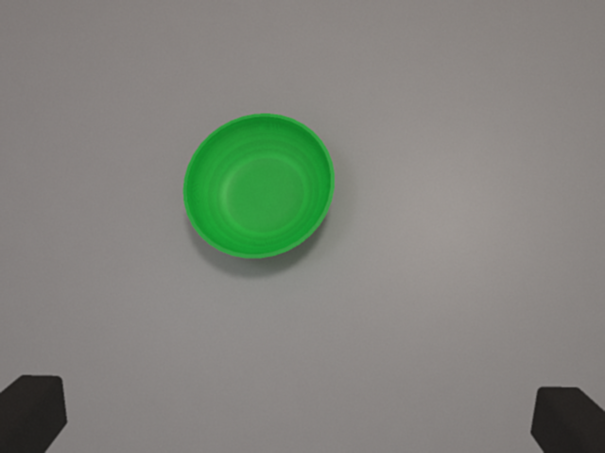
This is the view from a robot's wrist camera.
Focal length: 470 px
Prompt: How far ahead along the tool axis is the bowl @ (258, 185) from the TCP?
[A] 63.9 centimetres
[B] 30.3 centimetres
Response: [B] 30.3 centimetres

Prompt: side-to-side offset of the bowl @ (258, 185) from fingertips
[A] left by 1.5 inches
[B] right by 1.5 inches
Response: [A] left by 1.5 inches

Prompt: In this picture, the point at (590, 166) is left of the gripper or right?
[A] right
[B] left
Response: [A] right

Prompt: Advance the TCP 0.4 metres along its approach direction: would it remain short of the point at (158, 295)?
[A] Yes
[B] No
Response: [B] No

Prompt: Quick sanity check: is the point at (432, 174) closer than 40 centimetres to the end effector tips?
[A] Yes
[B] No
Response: [A] Yes

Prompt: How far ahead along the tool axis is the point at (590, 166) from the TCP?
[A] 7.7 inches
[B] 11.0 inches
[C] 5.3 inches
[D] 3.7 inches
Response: [B] 11.0 inches

